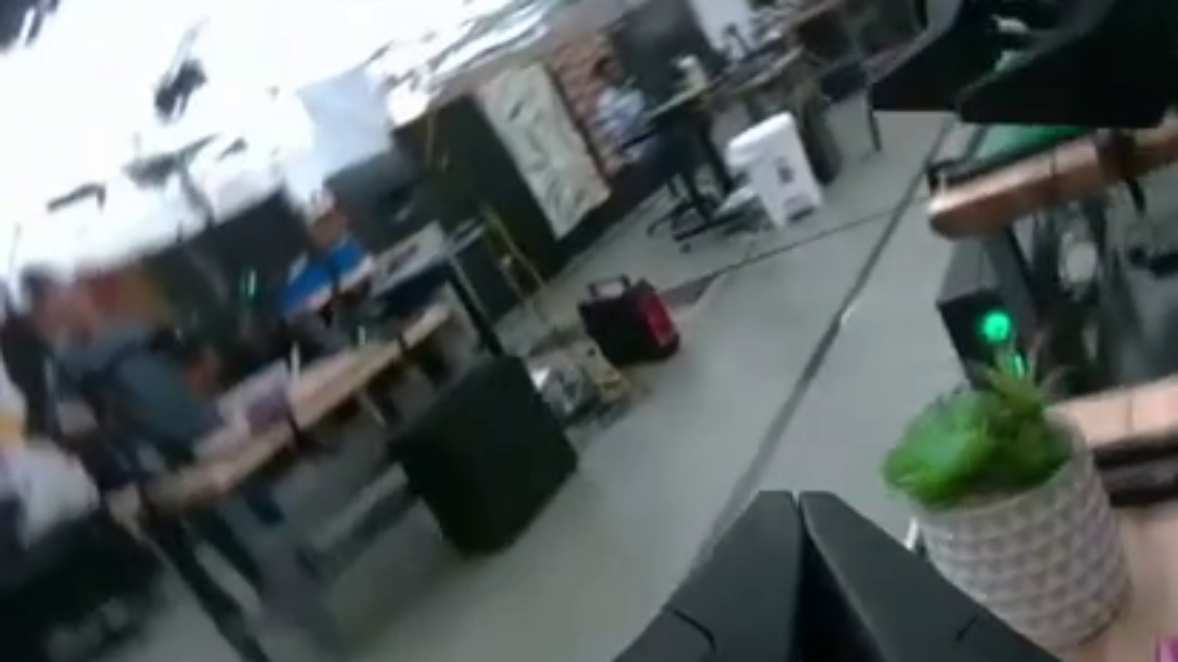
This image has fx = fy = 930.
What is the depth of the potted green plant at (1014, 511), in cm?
64.3
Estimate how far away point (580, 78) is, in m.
5.79
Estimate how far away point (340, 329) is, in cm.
450.8
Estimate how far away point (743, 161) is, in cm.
594.6
